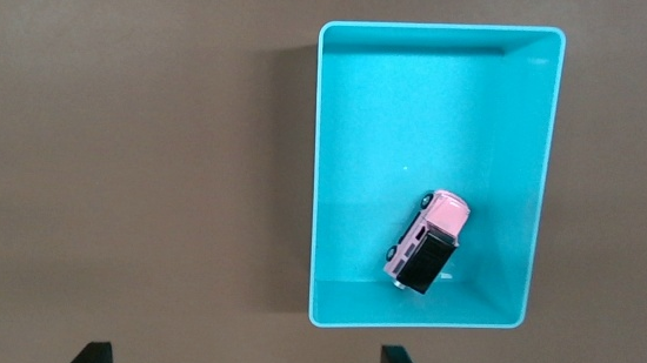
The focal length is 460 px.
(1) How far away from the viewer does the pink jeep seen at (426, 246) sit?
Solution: about 53.0 cm
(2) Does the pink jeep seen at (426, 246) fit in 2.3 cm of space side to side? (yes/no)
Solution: no
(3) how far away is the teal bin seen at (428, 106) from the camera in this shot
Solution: about 54.8 cm
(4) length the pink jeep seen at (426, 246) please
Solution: about 13.1 cm
